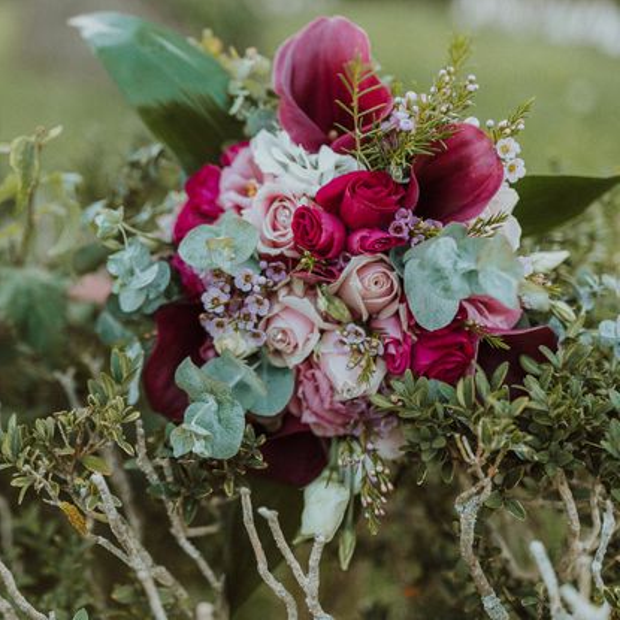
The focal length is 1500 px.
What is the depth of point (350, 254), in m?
1.020
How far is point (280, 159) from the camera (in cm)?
104.6
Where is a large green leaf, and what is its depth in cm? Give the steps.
Location: (165, 82)
Edges: (96, 12), (223, 142)
Span in pixels = sqrt((223 - 96)^2 + (142 - 12)^2) = 182 px
Actual span: about 14.3 cm
Distance from the camera = focal length * actual span / span in pixels = 1500 * 14.3 / 182 = 117.9 cm
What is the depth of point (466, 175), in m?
1.016
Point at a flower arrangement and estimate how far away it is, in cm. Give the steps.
Location: (327, 257)
Edges: (224, 459), (453, 42)
Span in pixels = sqrt((453 - 224)^2 + (459 - 42)^2) = 476 px
Actual span: about 32.5 cm
Distance from the camera = focal length * actual span / span in pixels = 1500 * 32.5 / 476 = 102.4 cm
